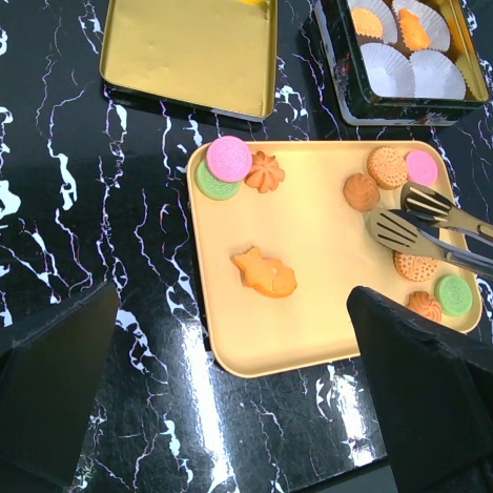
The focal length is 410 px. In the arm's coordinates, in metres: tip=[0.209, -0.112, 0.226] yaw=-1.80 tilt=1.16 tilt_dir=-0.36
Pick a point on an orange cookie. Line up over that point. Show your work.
Orange cookie: at (388, 167)
Going straight down, the gripper lands at: (161, 332)
Error right in the picture ≈ 0.233 m
Error up in the picture ≈ 0.184 m
Picture right, in the arm's axes = (cos(yaw), sin(yaw)) = (cos(-1.80), sin(-1.80)) = (-0.227, -0.974)
Picture up, in the arm's axes = (-sin(yaw), cos(yaw)) = (0.974, -0.227)
Move = error right * picture right + error up * picture up = 0.233 * (-0.227, -0.974) + 0.184 * (0.974, -0.227) = (0.126, -0.269) m
New position = tip + move = (0.209, -0.112) + (0.126, -0.269) = (0.335, -0.381) m
Length of the move = sqrt(0.126^2 + (-0.269)^2) = 0.297 m
Lined up already (within 0.02 m)? 0.297 >= 0.02, so no
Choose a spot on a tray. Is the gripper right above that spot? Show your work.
Tray: at (302, 224)
Going straight down, the gripper lands at: (161, 332)
Error right in the picture ≈ 0.133 m
Error up in the picture ≈ 0.111 m
Picture right, in the arm's axes = (cos(yaw), sin(yaw)) = (cos(-1.80), sin(-1.80)) = (-0.227, -0.974)
Picture up, in the arm's axes = (-sin(yaw), cos(yaw)) = (0.974, -0.227)
Move = error right * picture right + error up * picture up = 0.133 * (-0.227, -0.974) + 0.111 * (0.974, -0.227) = (0.078, -0.155) m
New position = tip + move = (0.209, -0.112) + (0.078, -0.155) = (0.287, -0.267) m
Length of the move = sqrt(0.078^2 + (-0.155)^2) = 0.174 m
Lined up (within 0.02 m)? 0.174 >= 0.02, so no
